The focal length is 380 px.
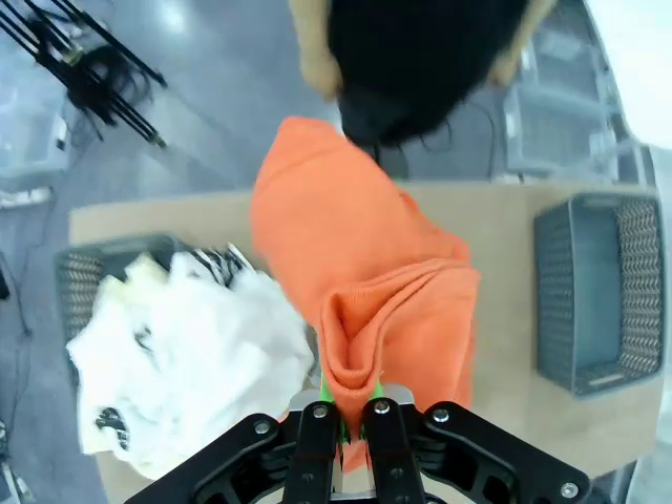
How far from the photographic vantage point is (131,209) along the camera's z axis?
58.8 centimetres

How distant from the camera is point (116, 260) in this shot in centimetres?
57.0

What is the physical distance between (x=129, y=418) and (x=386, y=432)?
0.454 metres

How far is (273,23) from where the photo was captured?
151.9 cm

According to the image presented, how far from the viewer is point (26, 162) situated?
4.742ft

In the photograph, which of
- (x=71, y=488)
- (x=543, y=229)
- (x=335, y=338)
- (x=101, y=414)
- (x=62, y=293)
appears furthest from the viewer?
(x=71, y=488)

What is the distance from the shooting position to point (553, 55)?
1541mm

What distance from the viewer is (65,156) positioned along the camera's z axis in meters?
1.457

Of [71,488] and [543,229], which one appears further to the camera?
[71,488]

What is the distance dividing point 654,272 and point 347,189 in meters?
0.628

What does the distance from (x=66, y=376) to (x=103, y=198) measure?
85.5 cm

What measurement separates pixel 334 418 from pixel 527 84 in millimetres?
1729

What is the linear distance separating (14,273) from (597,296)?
7.479 ft

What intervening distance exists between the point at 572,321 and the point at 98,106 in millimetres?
1792

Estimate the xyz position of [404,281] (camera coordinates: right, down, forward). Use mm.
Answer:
(27, 11, 143)

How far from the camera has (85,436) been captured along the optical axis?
0.417 m

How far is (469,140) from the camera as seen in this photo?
150.7 cm

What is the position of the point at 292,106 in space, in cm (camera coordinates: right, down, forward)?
(-17.4, -60.4, 149.0)

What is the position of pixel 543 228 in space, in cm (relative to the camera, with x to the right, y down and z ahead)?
(33.9, -3.9, 55.3)

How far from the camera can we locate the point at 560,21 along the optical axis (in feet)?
5.134

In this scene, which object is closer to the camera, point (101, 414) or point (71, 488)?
point (101, 414)

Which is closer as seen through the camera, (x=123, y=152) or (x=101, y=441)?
(x=101, y=441)

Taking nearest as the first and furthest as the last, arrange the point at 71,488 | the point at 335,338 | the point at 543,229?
the point at 335,338 < the point at 543,229 < the point at 71,488
